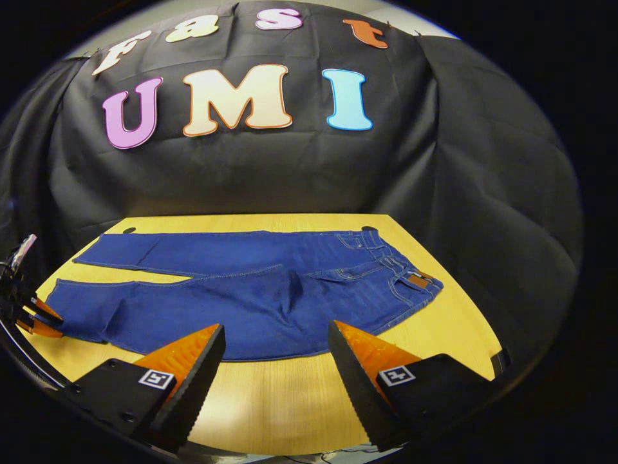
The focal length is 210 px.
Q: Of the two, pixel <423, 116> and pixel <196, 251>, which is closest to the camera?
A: pixel <196, 251>
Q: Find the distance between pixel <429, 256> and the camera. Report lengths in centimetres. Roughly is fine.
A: 50 cm
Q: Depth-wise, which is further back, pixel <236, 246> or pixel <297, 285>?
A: pixel <236, 246>
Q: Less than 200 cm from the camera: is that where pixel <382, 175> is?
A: yes
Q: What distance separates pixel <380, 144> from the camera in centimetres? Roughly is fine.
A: 74 cm
